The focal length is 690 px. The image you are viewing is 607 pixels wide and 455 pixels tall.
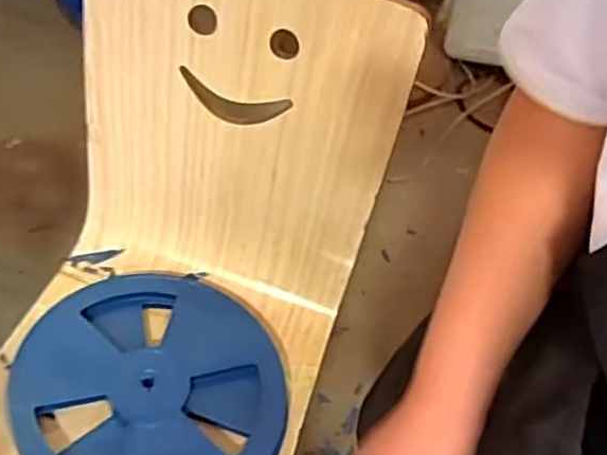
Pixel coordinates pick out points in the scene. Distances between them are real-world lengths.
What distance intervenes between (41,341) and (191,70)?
370 millimetres

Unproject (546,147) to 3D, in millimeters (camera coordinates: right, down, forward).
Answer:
(129, -43, 407)

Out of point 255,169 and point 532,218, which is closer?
point 532,218

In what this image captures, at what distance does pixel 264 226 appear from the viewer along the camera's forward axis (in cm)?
87.6

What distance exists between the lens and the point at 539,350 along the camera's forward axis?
17.34 inches

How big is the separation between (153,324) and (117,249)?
12.7cm

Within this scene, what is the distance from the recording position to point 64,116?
1844 mm

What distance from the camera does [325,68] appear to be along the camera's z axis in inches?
28.39

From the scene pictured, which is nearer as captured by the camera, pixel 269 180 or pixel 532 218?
pixel 532 218

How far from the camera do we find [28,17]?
174.1 cm

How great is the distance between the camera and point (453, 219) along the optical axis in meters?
1.587

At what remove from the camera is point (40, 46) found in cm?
176.8

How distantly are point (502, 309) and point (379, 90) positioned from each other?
0.349 metres

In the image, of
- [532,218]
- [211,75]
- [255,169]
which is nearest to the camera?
[532,218]

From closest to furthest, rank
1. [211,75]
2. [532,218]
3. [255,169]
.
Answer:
[532,218]
[211,75]
[255,169]

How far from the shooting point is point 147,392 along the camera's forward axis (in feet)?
2.550

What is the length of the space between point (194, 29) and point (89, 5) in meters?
0.120

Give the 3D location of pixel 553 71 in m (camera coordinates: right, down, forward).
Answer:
(0.126, -0.081, 0.386)

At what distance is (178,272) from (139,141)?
189 mm

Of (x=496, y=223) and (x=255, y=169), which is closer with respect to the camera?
(x=496, y=223)

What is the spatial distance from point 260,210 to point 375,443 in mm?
449

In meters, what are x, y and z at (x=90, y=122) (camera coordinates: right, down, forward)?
(-0.272, -0.134, 0.840)

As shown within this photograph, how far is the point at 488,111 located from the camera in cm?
174.0
